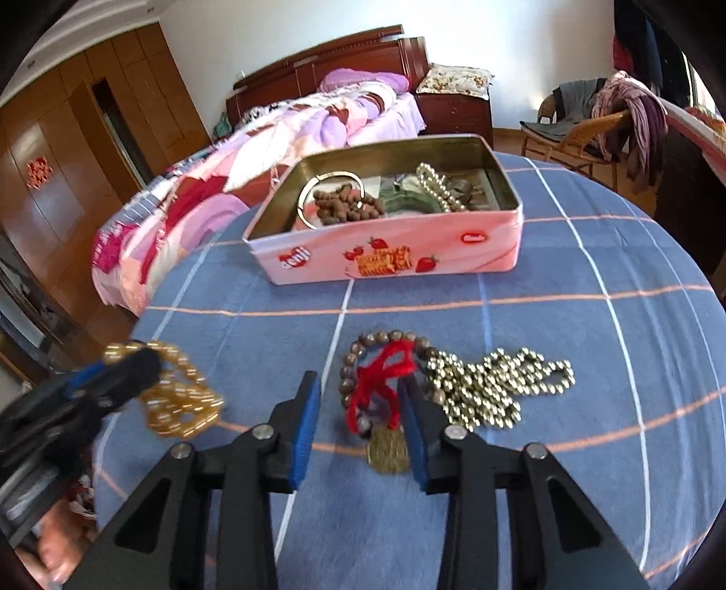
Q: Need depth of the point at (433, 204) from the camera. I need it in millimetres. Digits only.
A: 207
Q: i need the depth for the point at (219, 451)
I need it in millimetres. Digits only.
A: 70
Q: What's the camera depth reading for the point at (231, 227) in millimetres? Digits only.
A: 302
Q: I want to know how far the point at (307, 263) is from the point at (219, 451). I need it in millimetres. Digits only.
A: 147
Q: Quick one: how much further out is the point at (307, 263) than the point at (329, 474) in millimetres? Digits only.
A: 78
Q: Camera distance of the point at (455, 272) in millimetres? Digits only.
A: 177
